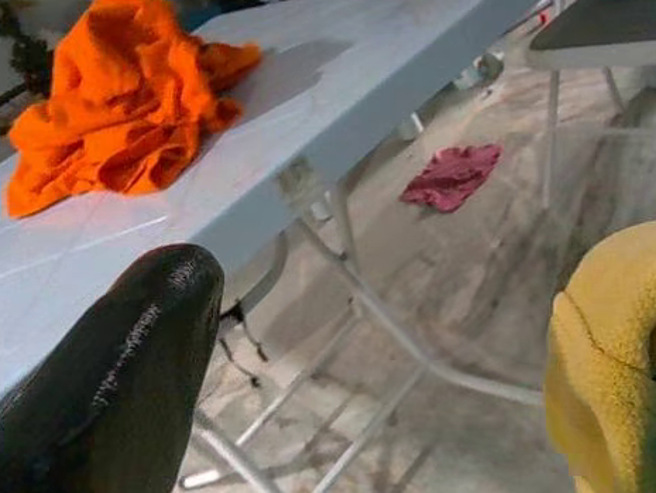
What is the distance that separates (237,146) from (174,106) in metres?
0.07

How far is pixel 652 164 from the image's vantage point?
1266 millimetres

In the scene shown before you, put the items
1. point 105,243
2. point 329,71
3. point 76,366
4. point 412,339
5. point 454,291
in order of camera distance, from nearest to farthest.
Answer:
point 76,366
point 105,243
point 329,71
point 412,339
point 454,291

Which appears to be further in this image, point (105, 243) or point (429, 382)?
point (429, 382)

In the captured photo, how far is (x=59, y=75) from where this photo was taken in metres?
0.54

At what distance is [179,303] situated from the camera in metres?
0.08

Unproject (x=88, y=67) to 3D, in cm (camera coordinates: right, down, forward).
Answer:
(-20.2, -15.2, 50.0)

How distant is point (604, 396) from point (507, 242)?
1.28m

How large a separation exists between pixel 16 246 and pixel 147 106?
0.18 m

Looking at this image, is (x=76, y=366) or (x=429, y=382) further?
(x=429, y=382)

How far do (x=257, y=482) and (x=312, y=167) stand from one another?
594 mm

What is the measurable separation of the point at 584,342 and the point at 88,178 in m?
0.54

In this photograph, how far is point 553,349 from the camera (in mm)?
94

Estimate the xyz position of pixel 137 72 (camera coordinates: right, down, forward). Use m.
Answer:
(-0.163, -0.149, 0.505)

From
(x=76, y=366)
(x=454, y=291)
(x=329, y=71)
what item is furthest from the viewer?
(x=454, y=291)

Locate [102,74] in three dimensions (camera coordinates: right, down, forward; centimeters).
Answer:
(-19.0, -14.6, 49.9)

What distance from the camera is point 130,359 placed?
0.07 m

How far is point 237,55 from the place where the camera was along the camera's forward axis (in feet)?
2.14

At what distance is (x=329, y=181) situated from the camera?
1.444 feet

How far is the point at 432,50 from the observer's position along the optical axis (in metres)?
0.48

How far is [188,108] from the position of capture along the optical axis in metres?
0.51

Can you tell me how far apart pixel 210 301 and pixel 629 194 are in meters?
1.33

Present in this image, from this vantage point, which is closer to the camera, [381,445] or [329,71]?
[329,71]
